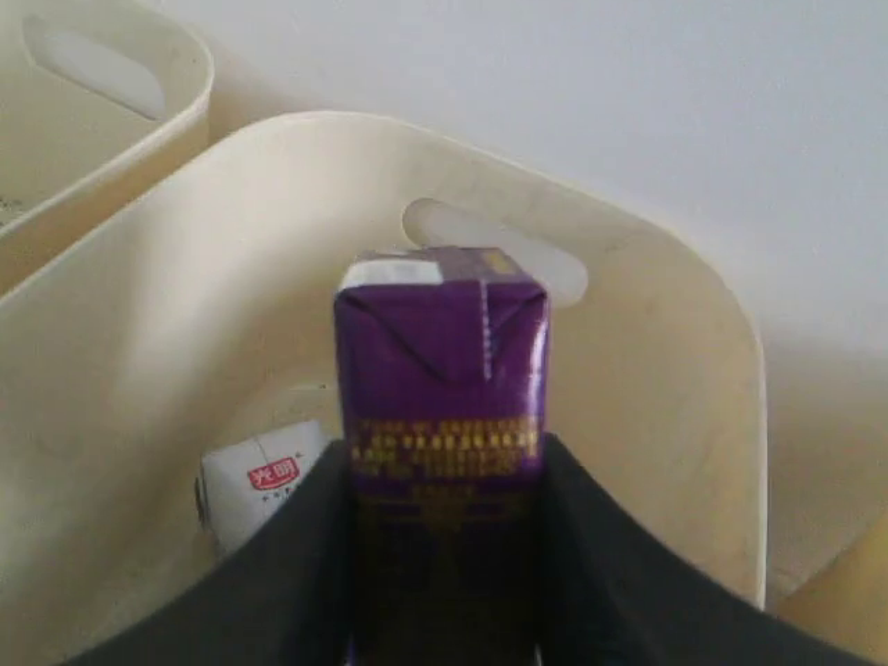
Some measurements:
how much further forward from the gripper tips to the white carton at pixel [257, 483]
101 millimetres
The purple carton at pixel [441, 403]: does the gripper go up or down in its camera picture to point straight at it?
up
gripper has to go right for the white carton at pixel [257, 483]?
no
